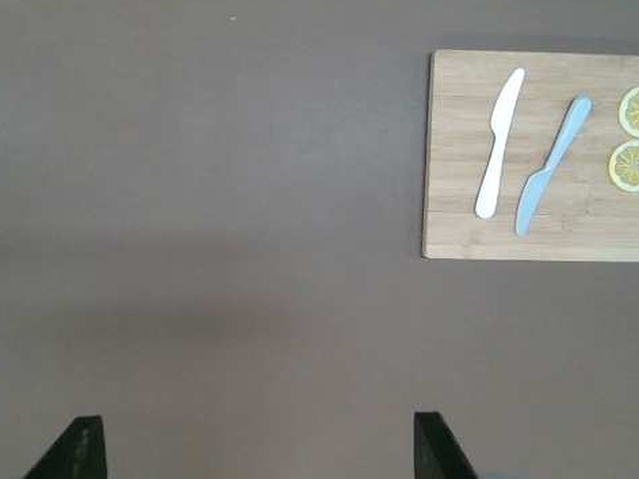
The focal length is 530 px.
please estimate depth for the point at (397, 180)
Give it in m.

About 0.619 m.

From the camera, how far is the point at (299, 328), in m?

About 0.631 m.

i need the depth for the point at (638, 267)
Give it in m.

About 0.651 m.

